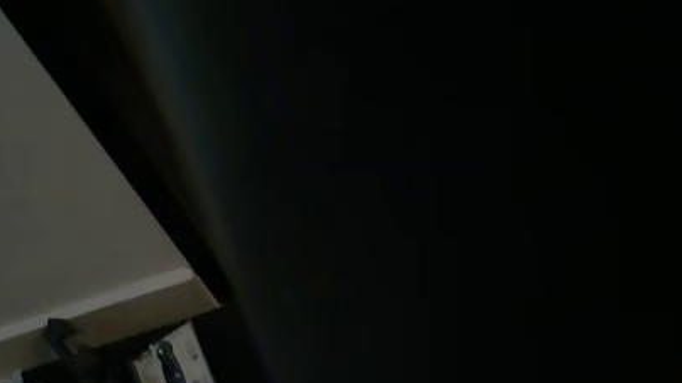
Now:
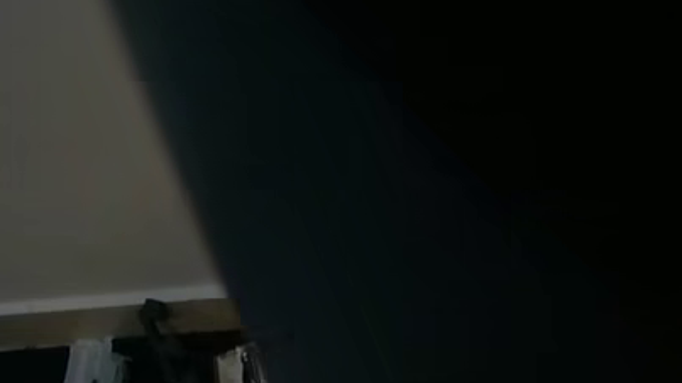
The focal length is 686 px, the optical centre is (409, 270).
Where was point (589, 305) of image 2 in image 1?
out of view
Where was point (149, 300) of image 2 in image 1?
[52, 320]
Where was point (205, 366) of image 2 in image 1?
[124, 372]
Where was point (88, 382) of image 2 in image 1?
out of view
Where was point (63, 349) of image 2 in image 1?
out of view
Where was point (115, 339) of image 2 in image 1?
[24, 372]
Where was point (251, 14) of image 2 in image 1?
out of view
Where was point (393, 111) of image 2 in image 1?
out of view
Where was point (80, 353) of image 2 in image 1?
out of view
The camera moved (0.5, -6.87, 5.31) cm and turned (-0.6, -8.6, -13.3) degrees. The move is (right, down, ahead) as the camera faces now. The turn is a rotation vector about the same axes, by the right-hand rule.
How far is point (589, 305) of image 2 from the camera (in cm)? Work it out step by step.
Match in image 1: out of view, so can't triangulate
Estimated depth ≈ 4.7 cm
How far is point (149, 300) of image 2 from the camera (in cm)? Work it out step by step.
Match in image 1: (52, 320)
Lens distortion: small
Without the rotation = (52, 320) rotated by (0.6, 8.6, 13.3) degrees = (173, 243)
Parallax in y = 243 - 300 = -57 px
Pixels from centre = 243 - 270 = -27 px
Depth = (focal length * move down - pixels from centre * move ahead) / parallax = (686 * (-6.87) - (-27) * 5.31) / (-57) = (-4712.82 - (-143.37)) / (-57) = -4569.45 / (-57) = 80.2 cm
